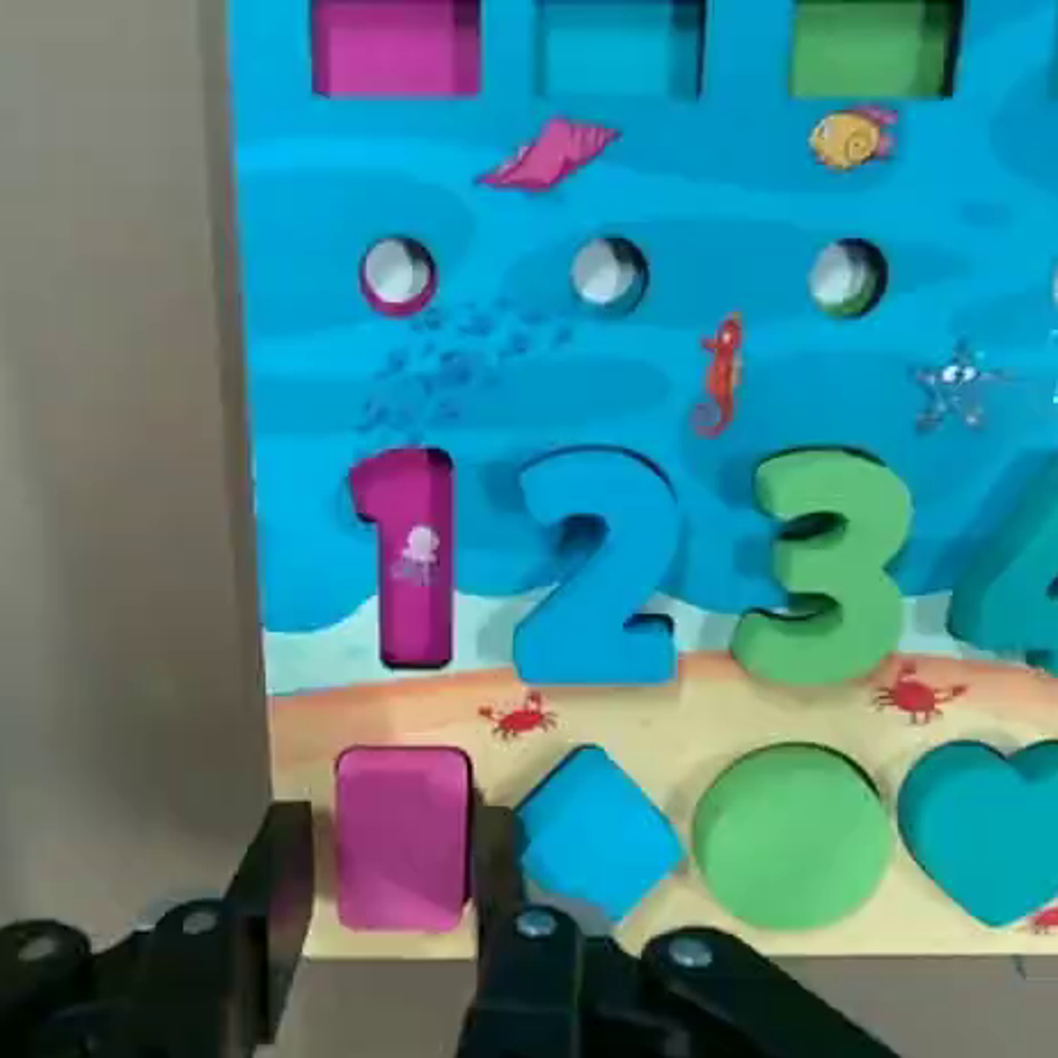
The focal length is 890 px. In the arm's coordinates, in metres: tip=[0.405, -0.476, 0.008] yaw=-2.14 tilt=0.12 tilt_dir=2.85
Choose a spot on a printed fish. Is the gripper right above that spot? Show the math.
Printed fish: pixel (848, 138)
Spot straight below the gripper: (396, 850)
Error right in the picture ≈ 0.073 m
Error up in the picture ≈ 0.118 m
Picture right, in the arm's axes = (cos(yaw), sin(yaw)) = (cos(-2.14), sin(-2.14)) = (-0.539, -0.842)
Picture up, in the arm's axes = (-sin(yaw), cos(yaw)) = (0.842, -0.539)
Move = error right · picture right + error up · picture up = 0.073 · (-0.539, -0.842) + 0.118 · (0.842, -0.539) = (0.060, -0.125) m
Target = tip + move = (0.405, -0.476) + (0.060, -0.125) = (0.465, -0.601) m
Distance to move = √(0.060² + (-0.125)²) = 0.139 m
Lined up (within 0.02 m)? 0.139 ≥ 0.02, so no
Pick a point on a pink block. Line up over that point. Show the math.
Pink block: pixel (401, 800)
Spot straight below the gripper: (396, 850)
Error right in the picture ≈ 0.002 m
Error up in the picture ≈ 0.011 m
Picture right, in the arm's axes = (cos(yaw), sin(yaw)) = (cos(-2.14), sin(-2.14)) = (-0.539, -0.842)
Picture up, in the arm's axes = (-sin(yaw), cos(yaw)) = (0.842, -0.539)
Move = error right · picture right + error up · picture up = 0.002 · (-0.539, -0.842) + 0.011 · (0.842, -0.539) = (0.008, -0.008) m
Target = tip + move = (0.405, -0.476) + (0.008, -0.008) = (0.413, -0.484) m
Distance to move = √(0.008² + (-0.008)²) = 0.011 m
Lined up to begin with (within 0.02 m)? 0.011 < 0.02, so yes
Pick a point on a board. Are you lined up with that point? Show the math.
Board: pixel (711, 349)
Spot straight below the gripper: (396, 850)
Error right in the picture ≈ 0.053 m
Error up in the picture ≈ 0.085 m
Picture right, in the arm's axes = (cos(yaw), sin(yaw)) = (cos(-2.14), sin(-2.14)) = (-0.539, -0.842)
Picture up, in the arm's axes = (-sin(yaw), cos(yaw)) = (0.842, -0.539)
Move = error right · picture right + error up · picture up = 0.053 · (-0.539, -0.842) + 0.085 · (0.842, -0.539) = (0.043, -0.090) m
Target = tip + move = (0.405, -0.476) + (0.043, -0.090) = (0.448, -0.566) m
Distance to move = √(0.043² + (-0.090)²) = 0.100 m
Lined up (within 0.02 m)? 0.100 ≥ 0.02, so no
